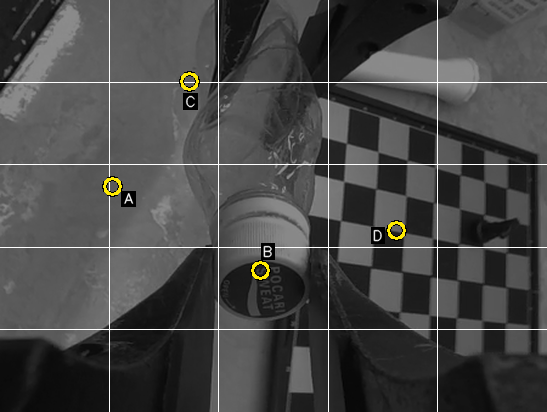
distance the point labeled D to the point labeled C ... 22.8 cm
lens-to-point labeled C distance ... 39.5 cm
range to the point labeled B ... 13.2 cm
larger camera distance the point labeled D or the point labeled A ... the point labeled D
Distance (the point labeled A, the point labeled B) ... 25.5 cm
